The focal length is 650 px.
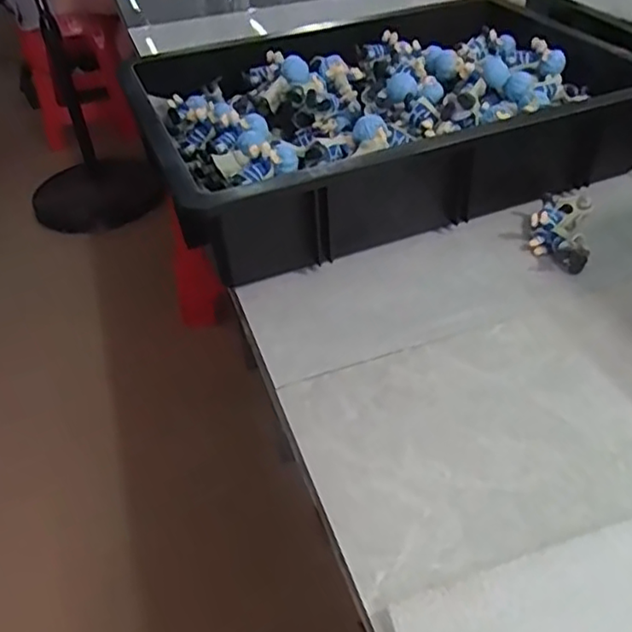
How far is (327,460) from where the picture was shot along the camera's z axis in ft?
1.287

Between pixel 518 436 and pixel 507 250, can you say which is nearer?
pixel 518 436

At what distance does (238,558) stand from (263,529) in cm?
12.3

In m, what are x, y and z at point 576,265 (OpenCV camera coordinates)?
(0.205, -0.040, 0.508)

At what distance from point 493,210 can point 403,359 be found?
0.662 ft

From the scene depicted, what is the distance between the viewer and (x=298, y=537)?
1.898 m

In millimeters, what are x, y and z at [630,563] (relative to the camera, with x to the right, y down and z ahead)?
(156, 122, 322)

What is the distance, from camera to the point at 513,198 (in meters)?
0.579

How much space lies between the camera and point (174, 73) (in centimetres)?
68.0

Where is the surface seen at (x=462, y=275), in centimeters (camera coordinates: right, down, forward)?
(11.8, -3.3, 52.3)

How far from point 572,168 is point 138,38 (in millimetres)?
822

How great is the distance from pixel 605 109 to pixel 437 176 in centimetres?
16.4

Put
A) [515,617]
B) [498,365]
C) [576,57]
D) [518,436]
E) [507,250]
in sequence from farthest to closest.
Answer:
[576,57] > [507,250] > [498,365] > [518,436] > [515,617]

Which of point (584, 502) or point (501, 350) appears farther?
point (501, 350)

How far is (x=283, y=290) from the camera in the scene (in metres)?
0.523

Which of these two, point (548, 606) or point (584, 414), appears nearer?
point (548, 606)

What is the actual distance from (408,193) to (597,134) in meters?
0.188

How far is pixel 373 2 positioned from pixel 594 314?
90.5 cm

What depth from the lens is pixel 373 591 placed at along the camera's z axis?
0.326 m

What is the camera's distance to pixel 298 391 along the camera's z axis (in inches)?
17.13

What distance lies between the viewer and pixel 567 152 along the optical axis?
564 millimetres

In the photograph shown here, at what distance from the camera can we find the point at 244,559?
2.067m

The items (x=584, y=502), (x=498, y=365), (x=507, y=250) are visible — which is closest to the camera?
(x=584, y=502)
